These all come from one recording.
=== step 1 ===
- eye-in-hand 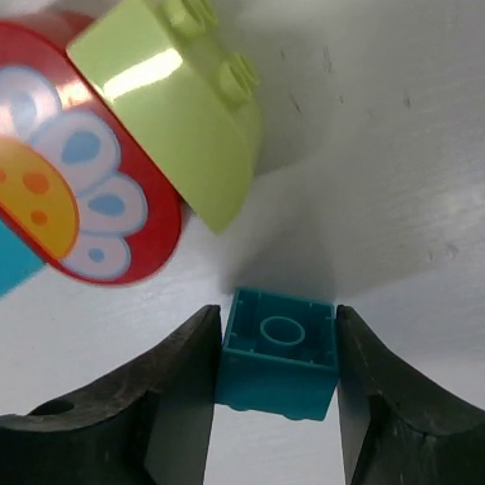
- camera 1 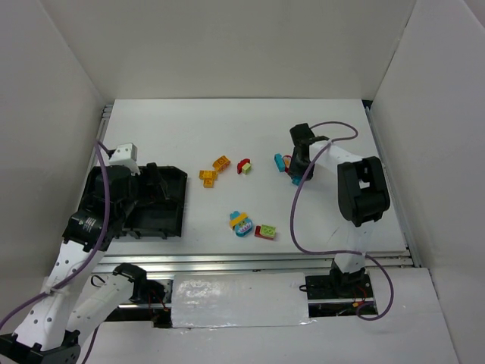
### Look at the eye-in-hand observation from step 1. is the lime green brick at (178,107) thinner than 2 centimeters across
No.

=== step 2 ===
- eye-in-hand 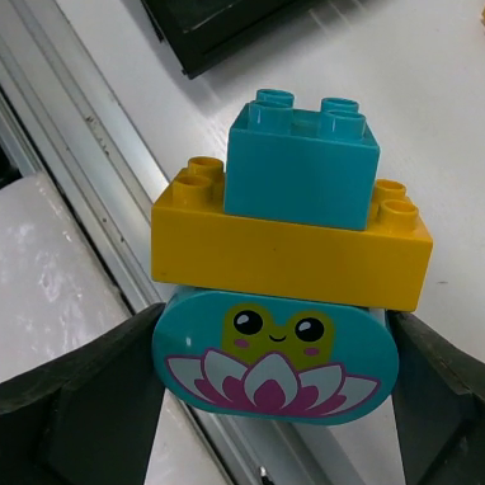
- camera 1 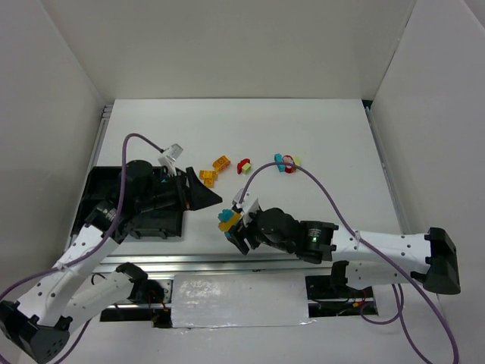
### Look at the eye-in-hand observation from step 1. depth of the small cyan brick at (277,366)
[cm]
12.9 centimeters.

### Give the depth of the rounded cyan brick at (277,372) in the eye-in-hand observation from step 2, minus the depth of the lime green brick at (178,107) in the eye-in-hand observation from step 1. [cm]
2.7 centimeters.

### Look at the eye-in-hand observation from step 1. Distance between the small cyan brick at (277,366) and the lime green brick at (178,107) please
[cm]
6.8 centimeters.

